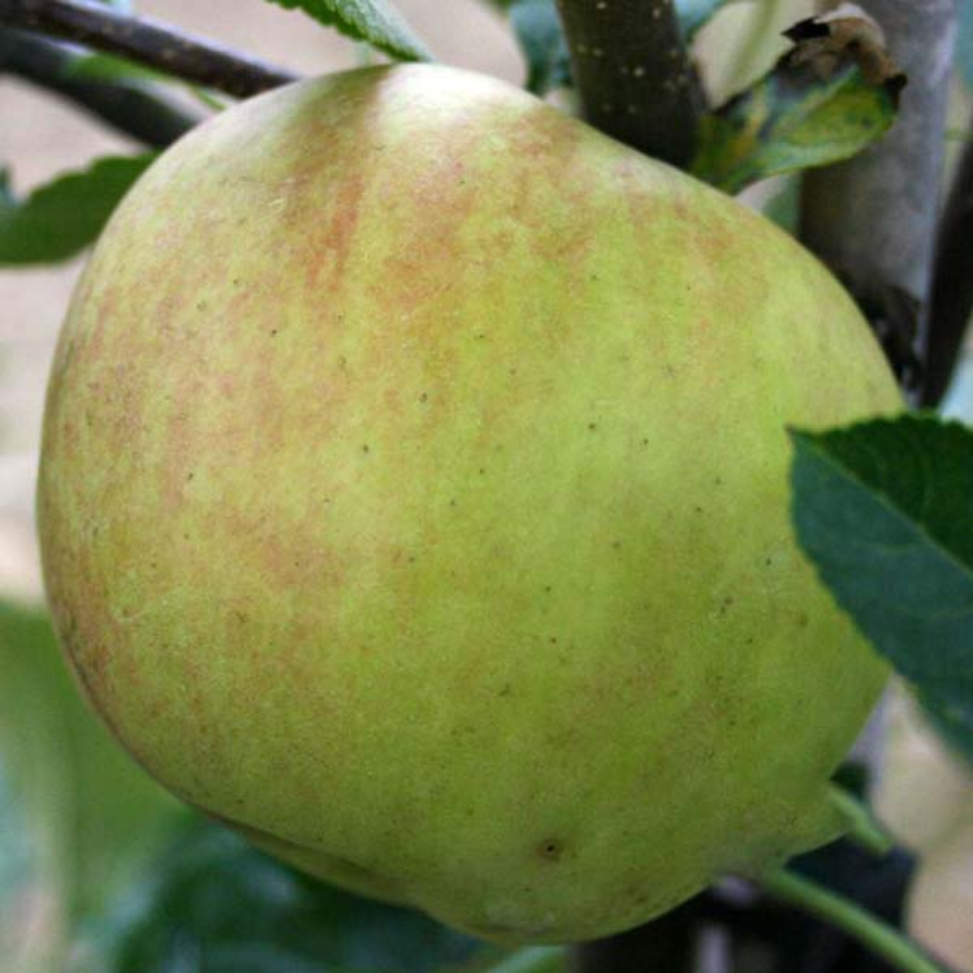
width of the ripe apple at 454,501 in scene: 3.3 in
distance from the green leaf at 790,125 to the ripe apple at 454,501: 2.5 in
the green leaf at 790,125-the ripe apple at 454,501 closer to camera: the ripe apple
